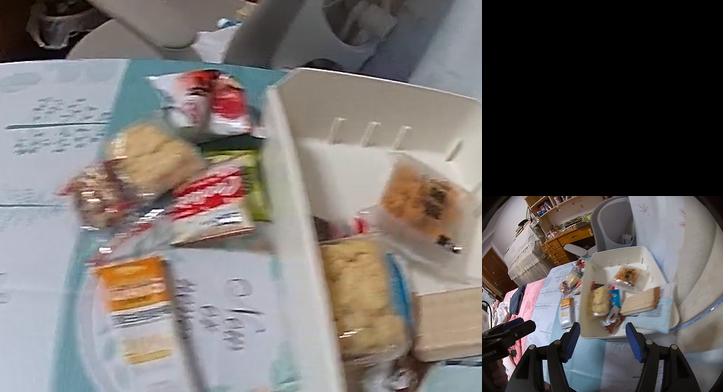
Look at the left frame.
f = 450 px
Less than 9 in between the lens and the orange cracker pack @ (423, 199)?

No

Estimate how far from the lens the orange-and-white packet @ (149, 334) is. Report lengths in inches.

Approximately 11.5 in.

Which is nearer in depth, the white plastic bin @ (406, 108) or the rice-crisp bar @ (359, 296)?

The rice-crisp bar is closest.

Taking depth into account, what's the distance between the orange cracker pack @ (423, 199) and the orange-and-white packet @ (149, 334)? Report lengths in inches.

Around 10.1 in.

Estimate the distance between the camera and the point at (272, 124). Report lengths in inches.

Estimated at 14.2 in.

Check whether the distance from the camera to the point at (176, 135) is below 11 in.

No

